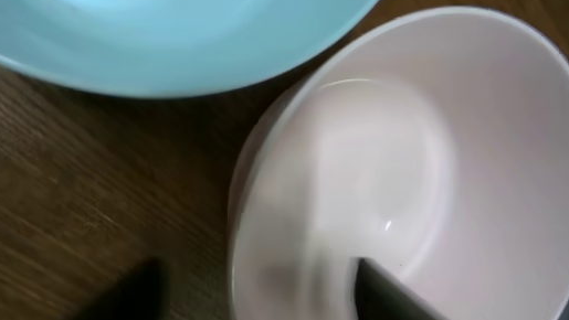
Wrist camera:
[request] How far does the camera sit from the light blue bowl at pixel (158, 14)?
[reply] Around 10.2 centimetres
[request] How far does the camera sit from the pink bowl at pixel (425, 147)?
[reply] Around 14.2 centimetres
[request] How far does the camera sit from point (146, 145)?
[reply] Around 10.9 centimetres
[request] How far does the camera sit from point (151, 124)?
[reply] Around 10.9 centimetres
[request] How far does the camera sit from point (371, 247)?
[reply] Around 14.5 centimetres
[request] How far does the camera sit from point (510, 84)?
[reply] Around 10.9 centimetres
[request] depth from camera for point (201, 107)
[reply] Around 11.4 centimetres
